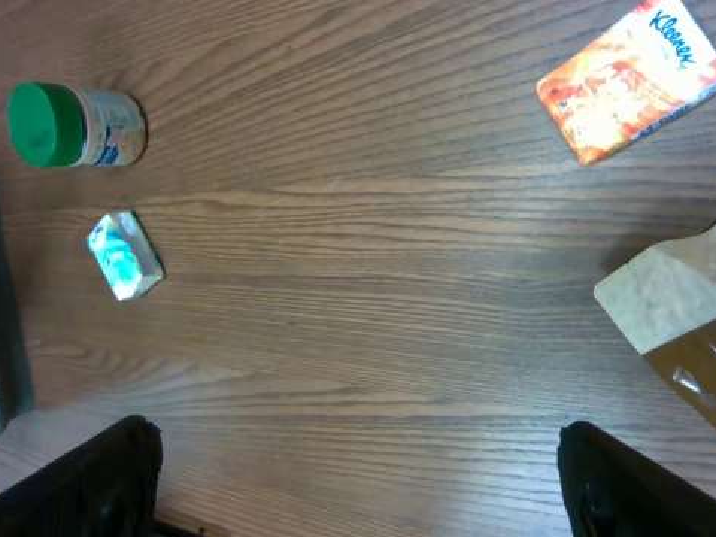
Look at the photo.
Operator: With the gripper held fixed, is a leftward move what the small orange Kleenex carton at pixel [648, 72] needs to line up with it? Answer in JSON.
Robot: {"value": true}
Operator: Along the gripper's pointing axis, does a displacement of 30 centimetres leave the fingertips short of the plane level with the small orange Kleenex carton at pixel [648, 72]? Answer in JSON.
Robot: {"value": false}
